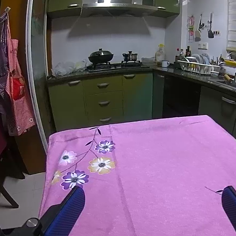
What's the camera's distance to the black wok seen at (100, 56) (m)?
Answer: 1.950 m
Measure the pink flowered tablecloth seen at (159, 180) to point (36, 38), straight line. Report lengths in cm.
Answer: 162.0 cm
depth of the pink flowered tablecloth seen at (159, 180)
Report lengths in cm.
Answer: 35.1 cm
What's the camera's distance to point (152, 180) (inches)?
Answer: 13.9 in
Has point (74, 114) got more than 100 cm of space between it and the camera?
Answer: yes
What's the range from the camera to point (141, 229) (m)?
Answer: 0.240 m
